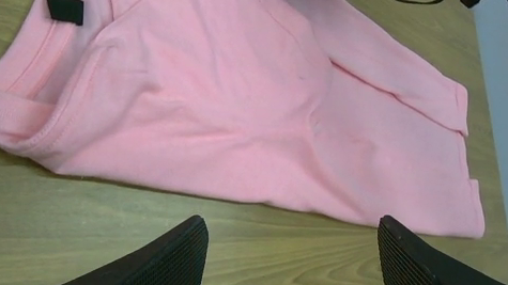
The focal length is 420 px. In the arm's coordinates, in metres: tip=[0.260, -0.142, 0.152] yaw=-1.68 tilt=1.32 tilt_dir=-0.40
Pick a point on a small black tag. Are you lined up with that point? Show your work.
Small black tag: at (65, 9)
Going straight down, the gripper lands at: (114, 253)
Gap right in the image ≈ -0.050 m
Gap up in the image ≈ 0.138 m
Image right, in the arm's axes = (cos(yaw), sin(yaw)) = (cos(-1.68), sin(-1.68)) = (-0.109, -0.994)
Image up, in the arm's axes = (-sin(yaw), cos(yaw)) = (0.994, -0.109)
Move = gap right · image right + gap up · image up = -0.050 · (-0.109, -0.994) + 0.138 · (0.994, -0.109) = (0.143, 0.035) m
Goal = tip + move = (0.260, -0.142) + (0.143, 0.035) = (0.403, -0.107) m
Length of the move = √(0.143² + 0.035²) = 0.147 m
Lined up (within 0.02 m)? 0.147 ≥ 0.02, so no
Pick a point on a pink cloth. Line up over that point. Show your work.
Pink cloth: at (217, 75)
Going straight down, the gripper lands at: (114, 253)
Gap right in the image ≈ 0.059 m
Gap up in the image ≈ 0.140 m
Image right, in the arm's axes = (cos(yaw), sin(yaw)) = (cos(-1.68), sin(-1.68)) = (-0.109, -0.994)
Image up, in the arm's axes = (-sin(yaw), cos(yaw)) = (0.994, -0.109)
Move = gap right · image right + gap up · image up = 0.059 · (-0.109, -0.994) + 0.140 · (0.994, -0.109) = (0.133, -0.074) m
Goal = tip + move = (0.260, -0.142) + (0.133, -0.074) = (0.393, -0.216) m
Length of the move = √(0.133² + (-0.074)²) = 0.152 m
Lined up to begin with (within 0.02 m)? 0.152 ≥ 0.02, so no
